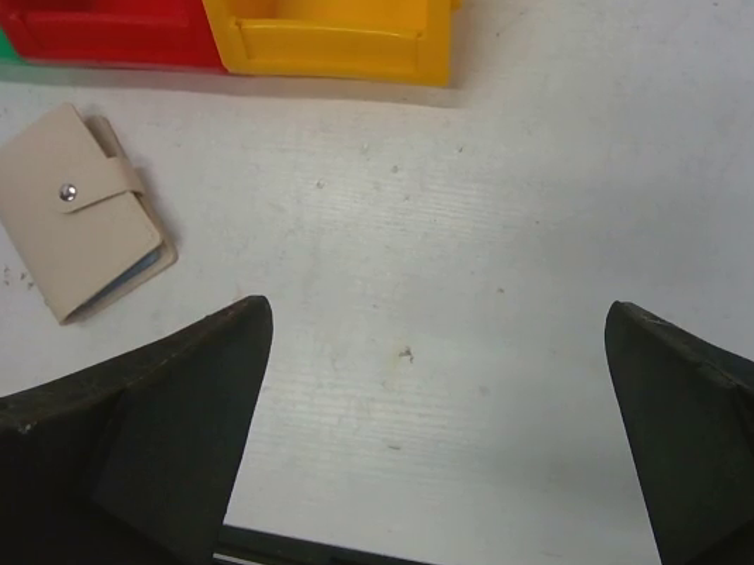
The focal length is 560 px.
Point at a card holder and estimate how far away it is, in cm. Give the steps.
Location: (79, 219)
Edges: (29, 127), (123, 295)
Size in pixels = √((123 - 29)² + (295 - 127)²) = 193 px
Actual size ≈ 11.0 cm
Depth = focal length · actual size / size in pixels = 560 · 11.0 / 193 = 31.9 cm
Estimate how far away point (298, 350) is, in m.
0.306
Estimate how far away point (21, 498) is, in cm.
6.2
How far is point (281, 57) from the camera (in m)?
0.282
